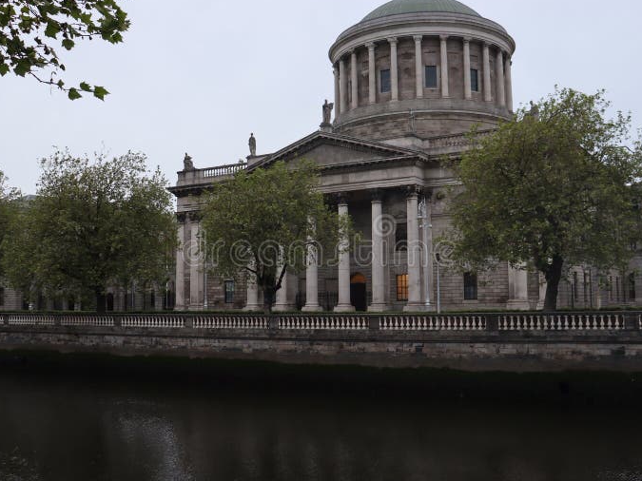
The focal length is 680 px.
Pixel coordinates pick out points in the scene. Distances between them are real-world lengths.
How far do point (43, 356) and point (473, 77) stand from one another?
39766mm

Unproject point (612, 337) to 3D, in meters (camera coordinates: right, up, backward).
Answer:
(9.41, -3.15, -21.88)

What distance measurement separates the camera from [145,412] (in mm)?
22651

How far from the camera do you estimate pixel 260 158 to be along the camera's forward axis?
50.4 meters

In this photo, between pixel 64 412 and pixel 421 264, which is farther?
pixel 421 264

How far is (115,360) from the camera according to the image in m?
31.3

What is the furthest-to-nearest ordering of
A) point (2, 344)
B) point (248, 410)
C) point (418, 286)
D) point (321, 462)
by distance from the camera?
point (418, 286) → point (2, 344) → point (248, 410) → point (321, 462)

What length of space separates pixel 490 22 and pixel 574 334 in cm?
4106

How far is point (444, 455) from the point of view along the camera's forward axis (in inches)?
652

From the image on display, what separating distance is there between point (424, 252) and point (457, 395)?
835 inches

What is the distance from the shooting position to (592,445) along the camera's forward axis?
16899mm

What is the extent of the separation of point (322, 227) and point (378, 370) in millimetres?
12967

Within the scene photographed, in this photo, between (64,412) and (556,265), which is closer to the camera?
(64,412)

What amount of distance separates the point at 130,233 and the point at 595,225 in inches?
904

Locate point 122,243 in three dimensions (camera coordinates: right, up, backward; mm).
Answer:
(-10407, -173, -35598)

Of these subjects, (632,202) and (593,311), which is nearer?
(593,311)

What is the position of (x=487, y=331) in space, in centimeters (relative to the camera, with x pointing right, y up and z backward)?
(589, -321, -2397)

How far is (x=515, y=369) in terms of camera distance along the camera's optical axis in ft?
75.9

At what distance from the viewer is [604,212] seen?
2860 centimetres

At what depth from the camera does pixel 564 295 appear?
151 feet

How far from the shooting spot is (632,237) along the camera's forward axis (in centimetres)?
2890

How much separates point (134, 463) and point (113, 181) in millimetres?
23264

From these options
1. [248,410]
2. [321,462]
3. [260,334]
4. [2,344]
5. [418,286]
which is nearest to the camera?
[321,462]
